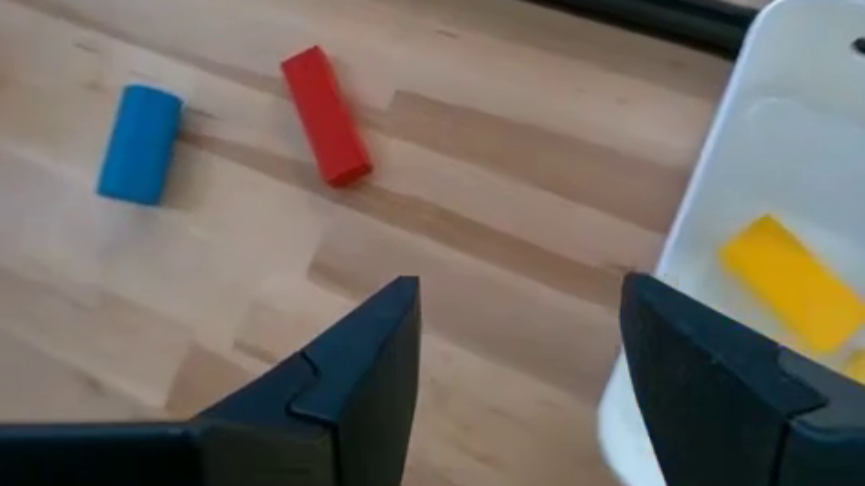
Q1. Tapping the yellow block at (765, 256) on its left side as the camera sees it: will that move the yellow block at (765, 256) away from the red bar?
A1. yes

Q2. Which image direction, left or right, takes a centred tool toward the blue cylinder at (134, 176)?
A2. left

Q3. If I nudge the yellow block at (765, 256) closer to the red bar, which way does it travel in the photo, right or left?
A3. left

